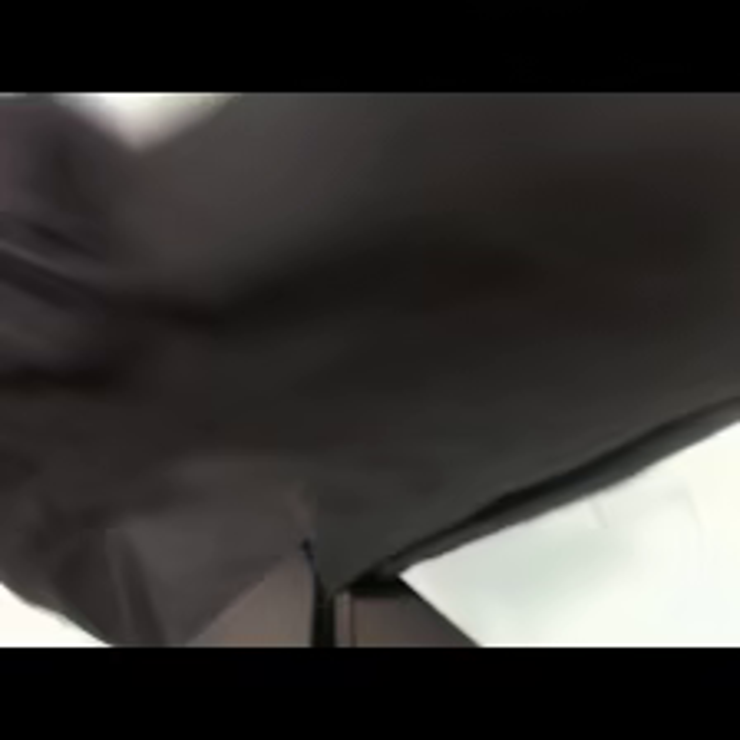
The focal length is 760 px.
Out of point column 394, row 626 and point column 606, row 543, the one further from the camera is point column 606, row 543.
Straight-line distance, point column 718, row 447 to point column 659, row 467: 0.021 m.
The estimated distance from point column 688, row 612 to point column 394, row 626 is 0.179 m.
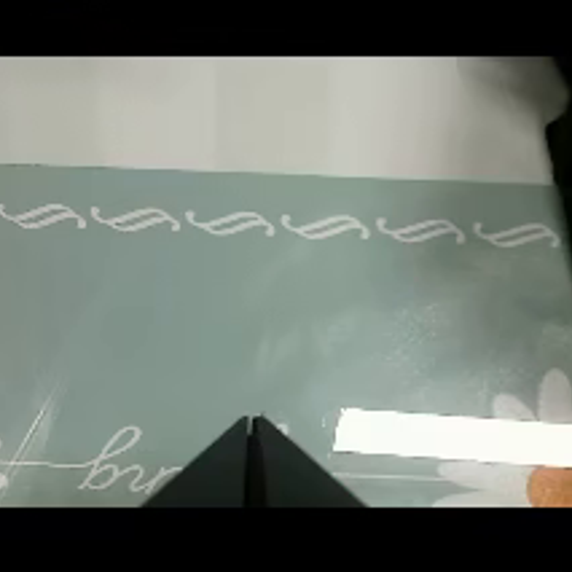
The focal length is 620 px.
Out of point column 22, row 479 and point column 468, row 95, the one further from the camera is point column 22, row 479.
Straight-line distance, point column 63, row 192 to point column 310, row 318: 0.108 m.
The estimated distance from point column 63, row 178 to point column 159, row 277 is 0.052 m.
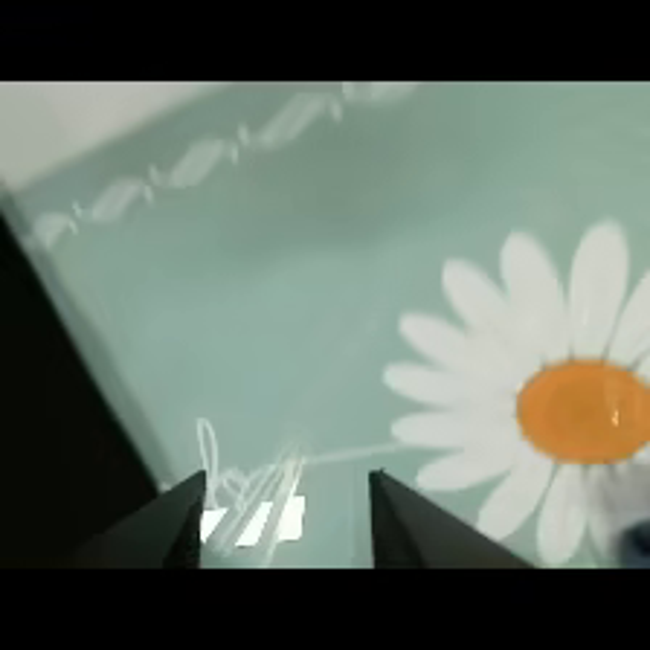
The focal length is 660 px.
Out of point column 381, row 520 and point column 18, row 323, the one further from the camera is point column 18, row 323.
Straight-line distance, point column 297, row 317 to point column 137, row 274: 0.062 m.
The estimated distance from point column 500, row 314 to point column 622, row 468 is 0.062 m.
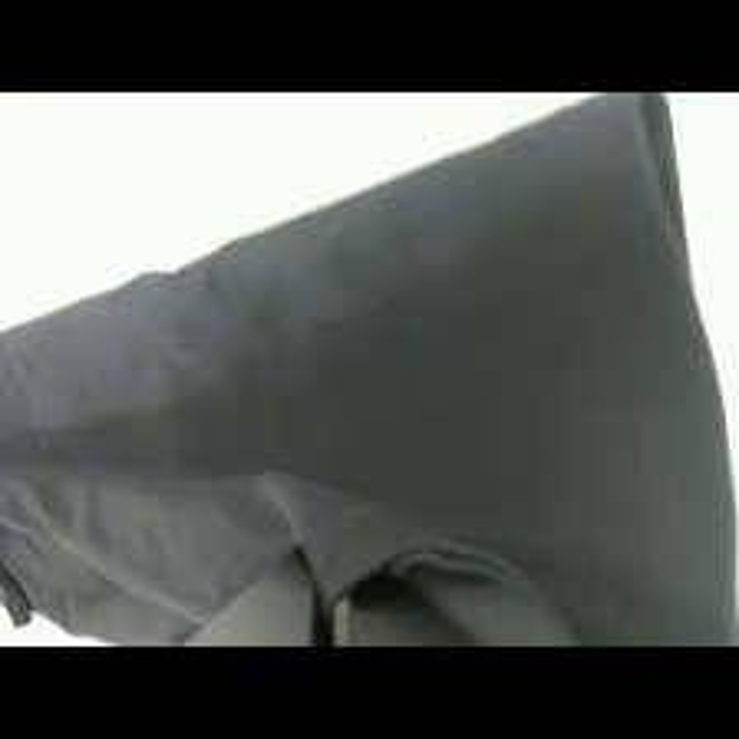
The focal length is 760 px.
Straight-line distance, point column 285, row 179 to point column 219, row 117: 0.037 m.
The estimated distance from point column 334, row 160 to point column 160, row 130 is 0.088 m.
